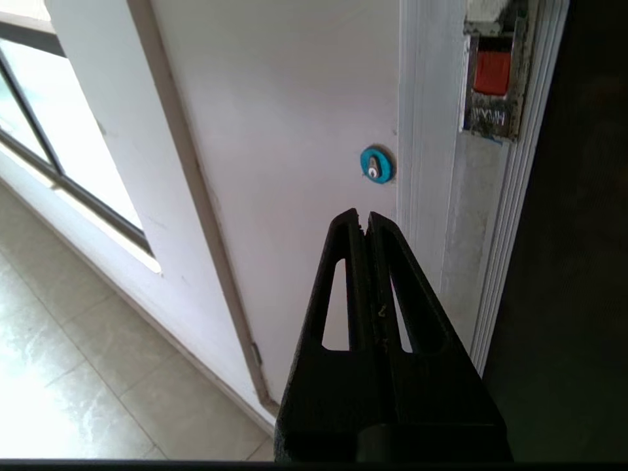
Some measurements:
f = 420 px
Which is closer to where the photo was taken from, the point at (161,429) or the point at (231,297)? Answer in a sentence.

Pretty sure it's the point at (231,297).

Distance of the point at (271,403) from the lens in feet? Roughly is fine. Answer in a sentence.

It's about 4 feet away.

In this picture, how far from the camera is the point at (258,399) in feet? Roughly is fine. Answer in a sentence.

It's roughly 4 feet from the lens.

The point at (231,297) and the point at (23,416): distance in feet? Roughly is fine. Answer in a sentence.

I'd say 4 feet.

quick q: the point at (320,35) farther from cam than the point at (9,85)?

no

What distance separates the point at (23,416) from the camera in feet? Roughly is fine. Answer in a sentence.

The camera is 5 feet from the point at (23,416).

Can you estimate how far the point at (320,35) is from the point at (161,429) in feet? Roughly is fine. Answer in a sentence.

That's roughly 5 feet.

